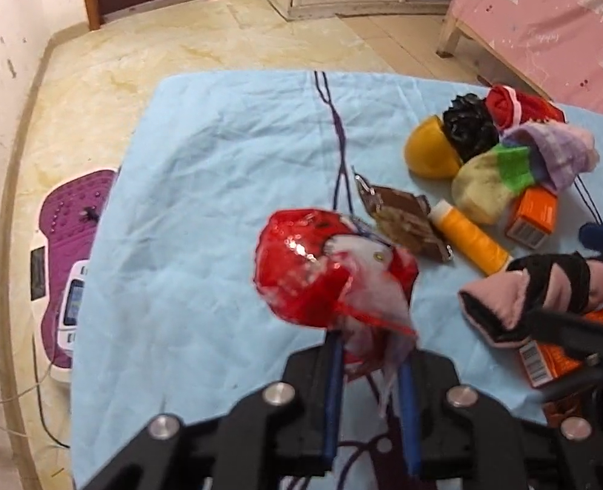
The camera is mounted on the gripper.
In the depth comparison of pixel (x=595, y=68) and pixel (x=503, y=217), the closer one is pixel (x=503, y=217).
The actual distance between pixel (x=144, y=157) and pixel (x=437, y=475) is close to 235 millimetres.
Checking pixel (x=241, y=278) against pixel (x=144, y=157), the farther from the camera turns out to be pixel (x=144, y=157).
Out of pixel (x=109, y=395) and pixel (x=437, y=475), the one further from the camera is pixel (x=109, y=395).
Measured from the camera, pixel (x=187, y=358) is 163 millimetres away.
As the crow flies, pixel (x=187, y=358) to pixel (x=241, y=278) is 49 millimetres.
